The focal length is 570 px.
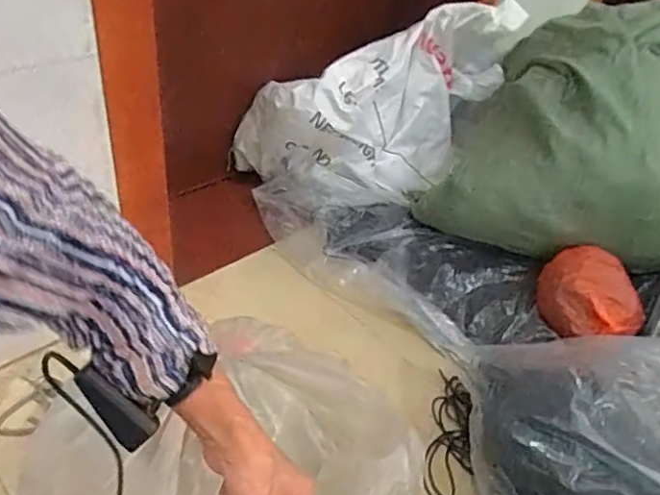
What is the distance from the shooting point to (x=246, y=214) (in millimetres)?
1224

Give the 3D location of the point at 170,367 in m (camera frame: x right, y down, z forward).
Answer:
(-0.105, 0.079, 0.372)

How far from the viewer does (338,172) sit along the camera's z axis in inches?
48.56

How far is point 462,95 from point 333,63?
0.330 m

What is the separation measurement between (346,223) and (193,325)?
0.809 metres

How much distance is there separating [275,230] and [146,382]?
82.3cm

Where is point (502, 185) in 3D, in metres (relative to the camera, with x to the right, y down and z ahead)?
(0.319, -0.113, 1.074)

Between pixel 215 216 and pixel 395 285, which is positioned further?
pixel 215 216

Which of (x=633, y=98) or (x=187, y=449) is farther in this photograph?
(x=633, y=98)

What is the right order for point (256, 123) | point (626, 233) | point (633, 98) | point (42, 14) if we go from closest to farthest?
point (42, 14), point (633, 98), point (626, 233), point (256, 123)

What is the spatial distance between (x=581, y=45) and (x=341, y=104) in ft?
1.455

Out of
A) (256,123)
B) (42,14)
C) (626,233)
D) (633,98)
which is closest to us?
(42,14)

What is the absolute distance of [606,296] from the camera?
3.180 feet

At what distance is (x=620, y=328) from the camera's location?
3.109 feet

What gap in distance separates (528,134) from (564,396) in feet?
1.674

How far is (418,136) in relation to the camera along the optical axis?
1271mm

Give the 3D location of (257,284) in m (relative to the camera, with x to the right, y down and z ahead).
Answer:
(-0.145, 0.074, 1.141)

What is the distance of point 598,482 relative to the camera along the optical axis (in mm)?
689

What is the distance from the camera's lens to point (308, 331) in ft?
3.522

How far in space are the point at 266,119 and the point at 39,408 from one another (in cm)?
67.8

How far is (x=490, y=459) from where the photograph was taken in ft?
2.524

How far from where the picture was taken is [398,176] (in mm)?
1271

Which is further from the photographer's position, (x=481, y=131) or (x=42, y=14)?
(x=481, y=131)
